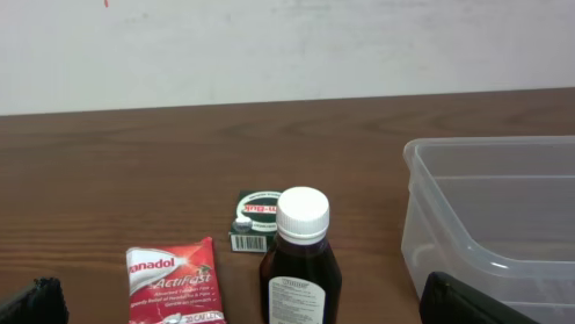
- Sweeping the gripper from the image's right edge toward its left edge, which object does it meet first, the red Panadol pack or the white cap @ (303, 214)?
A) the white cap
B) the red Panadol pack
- A
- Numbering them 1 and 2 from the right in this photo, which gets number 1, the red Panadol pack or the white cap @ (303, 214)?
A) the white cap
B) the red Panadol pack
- A
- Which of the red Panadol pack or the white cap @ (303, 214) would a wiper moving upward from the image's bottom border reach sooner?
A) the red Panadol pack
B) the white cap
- A
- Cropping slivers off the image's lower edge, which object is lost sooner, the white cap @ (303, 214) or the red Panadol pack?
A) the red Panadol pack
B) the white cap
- A
